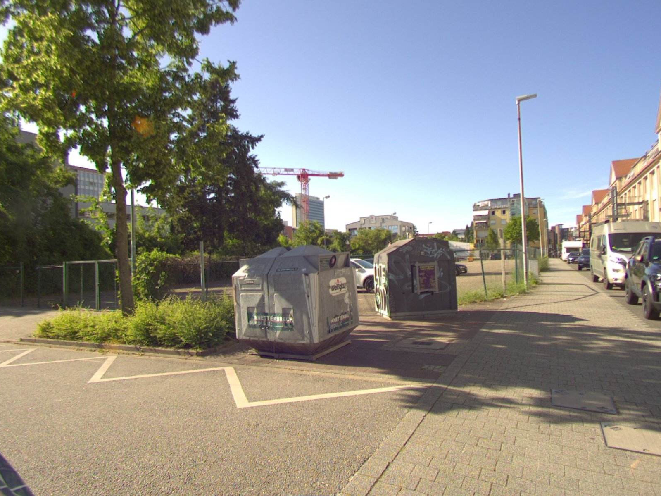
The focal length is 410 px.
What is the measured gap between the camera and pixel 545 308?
34.8 feet

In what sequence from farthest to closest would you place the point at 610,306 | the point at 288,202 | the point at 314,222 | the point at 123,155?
1. the point at 314,222
2. the point at 288,202
3. the point at 610,306
4. the point at 123,155

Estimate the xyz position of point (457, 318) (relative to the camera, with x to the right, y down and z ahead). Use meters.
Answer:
(2.85, 1.53, 9.41)

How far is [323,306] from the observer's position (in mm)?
5838

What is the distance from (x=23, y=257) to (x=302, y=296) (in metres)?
25.2

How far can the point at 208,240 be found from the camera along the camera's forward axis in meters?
39.0

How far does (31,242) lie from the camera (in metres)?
26.1

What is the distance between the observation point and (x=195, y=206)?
38.4 m

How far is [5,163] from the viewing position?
22277 millimetres

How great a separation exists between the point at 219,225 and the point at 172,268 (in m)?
27.1

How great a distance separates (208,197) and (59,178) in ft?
44.5

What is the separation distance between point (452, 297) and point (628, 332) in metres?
3.20

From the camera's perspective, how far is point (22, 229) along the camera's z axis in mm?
23380

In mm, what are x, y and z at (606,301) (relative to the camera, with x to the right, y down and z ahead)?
(7678, 1446, 11844)

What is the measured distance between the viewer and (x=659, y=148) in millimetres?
66384

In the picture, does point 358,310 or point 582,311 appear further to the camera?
point 582,311

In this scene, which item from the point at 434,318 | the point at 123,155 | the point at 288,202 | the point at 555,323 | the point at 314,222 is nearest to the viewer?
the point at 123,155

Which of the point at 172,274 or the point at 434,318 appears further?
the point at 172,274

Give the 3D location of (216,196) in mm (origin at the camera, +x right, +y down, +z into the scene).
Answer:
(-11022, -4862, 39258)

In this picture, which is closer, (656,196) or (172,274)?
(172,274)

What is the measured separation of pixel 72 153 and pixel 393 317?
8.20 metres

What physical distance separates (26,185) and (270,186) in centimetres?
3982

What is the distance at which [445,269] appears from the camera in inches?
374
